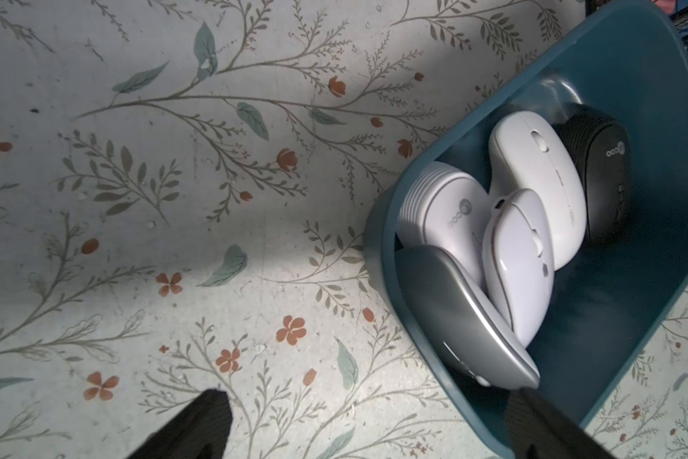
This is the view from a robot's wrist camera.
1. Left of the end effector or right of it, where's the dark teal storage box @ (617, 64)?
right
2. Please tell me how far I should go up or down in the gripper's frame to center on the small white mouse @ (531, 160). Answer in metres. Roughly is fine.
up: 0.04 metres
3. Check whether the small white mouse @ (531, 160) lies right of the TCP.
yes
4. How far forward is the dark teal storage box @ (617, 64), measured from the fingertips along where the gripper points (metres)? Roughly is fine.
~0.17 metres
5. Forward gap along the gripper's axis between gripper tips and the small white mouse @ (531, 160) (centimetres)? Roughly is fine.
~13 centimetres
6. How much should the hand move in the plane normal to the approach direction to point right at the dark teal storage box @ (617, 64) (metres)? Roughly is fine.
right: 0.18 metres, then up: 0.09 metres
